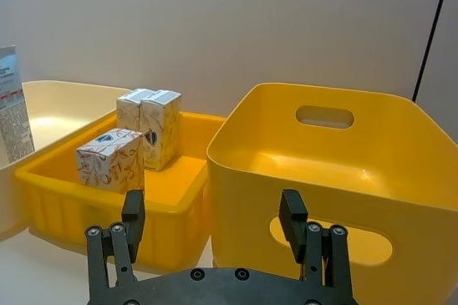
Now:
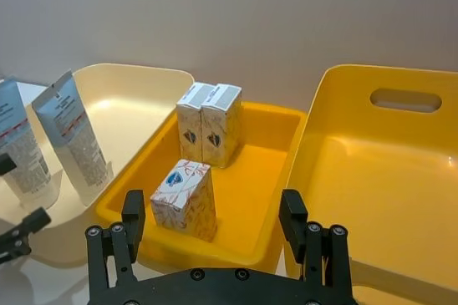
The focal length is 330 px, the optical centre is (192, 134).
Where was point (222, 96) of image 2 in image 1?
[162, 96]
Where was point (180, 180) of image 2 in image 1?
[110, 138]
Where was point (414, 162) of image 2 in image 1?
[336, 174]
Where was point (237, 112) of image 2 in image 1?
[175, 115]
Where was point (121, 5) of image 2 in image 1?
[76, 23]
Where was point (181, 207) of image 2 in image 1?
[108, 155]
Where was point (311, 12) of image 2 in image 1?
[244, 34]
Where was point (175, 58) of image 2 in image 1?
[121, 76]
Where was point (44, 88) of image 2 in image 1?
out of view
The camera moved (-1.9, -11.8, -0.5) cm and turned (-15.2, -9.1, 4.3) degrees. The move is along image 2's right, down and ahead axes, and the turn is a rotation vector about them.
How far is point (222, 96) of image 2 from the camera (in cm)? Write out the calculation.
Match in image 1: (162, 96)
Lens distortion: small
Without the rotation = (162, 96) rotated by (15.2, 9.1, -4.3) degrees = (208, 3)
Shift in y = 3 - 96 = -93 px
Pixels from centre = 3 - 134 = -131 px
Depth = (focal length * move down - pixels from centre * move ahead) / shift = (330 * (-11.8) - (-131) * (-0.5)) / (-93) = (-3894 - 65.5) / (-93) = -3959.5 / (-93) = 42.6 cm
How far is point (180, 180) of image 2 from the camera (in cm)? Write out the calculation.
Match in image 1: (110, 138)
Lens distortion: small
Without the rotation = (110, 138) rotated by (15.2, 9.1, -4.3) degrees = (160, 54)
Shift in y = 54 - 180 = -126 px
Pixels from centre = 54 - 134 = -80 px
Depth = (focal length * move down - pixels from centre * move ahead) / shift = (330 * (-11.8) - (-80) * (-0.5)) / (-126) = (-3894 - 40) / (-126) = -3934 / (-126) = 31.2 cm
